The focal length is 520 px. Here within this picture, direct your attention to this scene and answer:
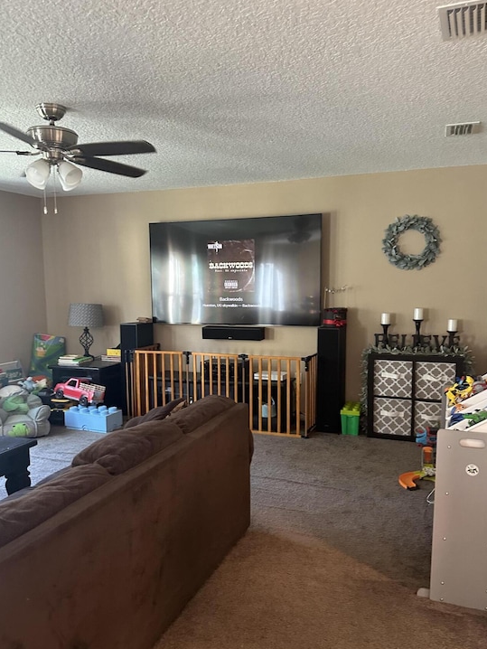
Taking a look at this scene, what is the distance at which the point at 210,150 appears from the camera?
4199 mm

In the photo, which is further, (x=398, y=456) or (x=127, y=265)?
(x=127, y=265)

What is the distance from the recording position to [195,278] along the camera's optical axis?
5844 millimetres

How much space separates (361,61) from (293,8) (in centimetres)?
61

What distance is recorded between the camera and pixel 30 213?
6.36 m

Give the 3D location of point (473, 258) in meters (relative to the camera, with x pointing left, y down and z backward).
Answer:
(-2.16, -0.61, -4.85)

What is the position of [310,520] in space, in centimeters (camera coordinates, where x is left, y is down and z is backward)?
(-42, 123, -320)

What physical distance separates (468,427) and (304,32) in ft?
6.22

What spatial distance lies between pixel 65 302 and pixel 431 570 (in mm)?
5417

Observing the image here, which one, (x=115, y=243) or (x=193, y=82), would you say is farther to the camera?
(x=115, y=243)

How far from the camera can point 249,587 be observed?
2483 millimetres

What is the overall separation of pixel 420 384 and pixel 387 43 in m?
3.11

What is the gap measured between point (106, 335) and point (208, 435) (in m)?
4.16

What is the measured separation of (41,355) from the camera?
6272 mm

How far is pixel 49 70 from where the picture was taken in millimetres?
2631

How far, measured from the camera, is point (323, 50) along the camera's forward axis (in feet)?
7.91

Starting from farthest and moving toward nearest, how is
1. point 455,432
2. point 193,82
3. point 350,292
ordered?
point 350,292, point 193,82, point 455,432

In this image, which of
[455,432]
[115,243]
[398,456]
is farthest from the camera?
[115,243]

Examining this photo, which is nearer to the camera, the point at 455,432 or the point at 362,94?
the point at 455,432

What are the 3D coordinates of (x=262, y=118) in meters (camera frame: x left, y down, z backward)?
(-0.12, -1.32, -3.39)

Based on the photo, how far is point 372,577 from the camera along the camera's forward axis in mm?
2573

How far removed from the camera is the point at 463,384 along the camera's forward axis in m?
3.59

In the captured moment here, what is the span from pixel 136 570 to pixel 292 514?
158 centimetres
